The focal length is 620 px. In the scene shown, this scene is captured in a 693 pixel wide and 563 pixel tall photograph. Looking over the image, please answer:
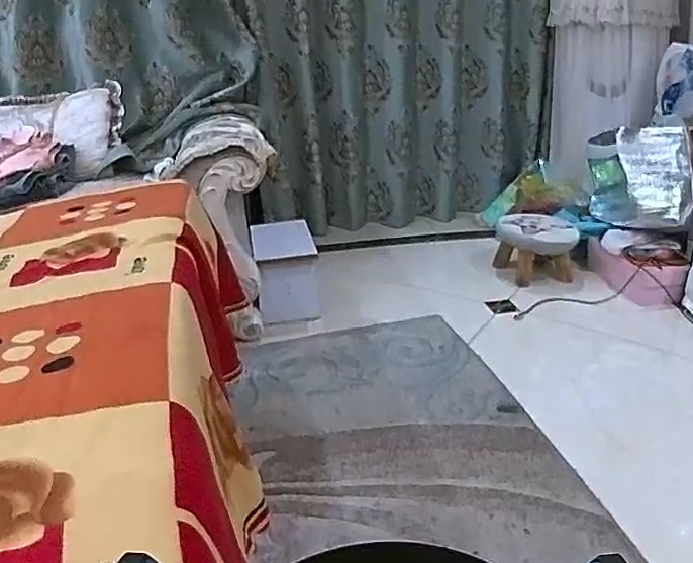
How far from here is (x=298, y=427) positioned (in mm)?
1243

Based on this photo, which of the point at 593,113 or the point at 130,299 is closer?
the point at 130,299

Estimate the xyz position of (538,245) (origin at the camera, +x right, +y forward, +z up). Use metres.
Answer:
(0.581, 1.841, 0.123)

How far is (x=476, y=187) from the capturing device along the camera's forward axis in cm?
246.8

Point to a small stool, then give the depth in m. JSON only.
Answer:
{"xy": [534, 244], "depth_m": 1.845}

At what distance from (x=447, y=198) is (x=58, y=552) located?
2.22 metres

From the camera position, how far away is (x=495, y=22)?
2.20m

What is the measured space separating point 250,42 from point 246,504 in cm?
164.7

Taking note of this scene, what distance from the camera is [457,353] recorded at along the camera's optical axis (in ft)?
4.93

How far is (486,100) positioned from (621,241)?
0.81 m

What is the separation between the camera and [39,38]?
1739mm

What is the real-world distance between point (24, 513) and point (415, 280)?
1.62 metres

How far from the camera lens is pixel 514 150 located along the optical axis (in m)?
2.44

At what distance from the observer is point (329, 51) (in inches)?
83.68

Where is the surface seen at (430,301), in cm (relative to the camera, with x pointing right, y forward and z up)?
(24.1, 178.3, -5.6)

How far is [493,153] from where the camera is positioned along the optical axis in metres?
2.43

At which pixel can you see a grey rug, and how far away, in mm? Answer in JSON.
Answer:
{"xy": [398, 410], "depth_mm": 1291}

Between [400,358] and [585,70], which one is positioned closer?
[400,358]

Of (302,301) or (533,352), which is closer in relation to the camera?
(533,352)
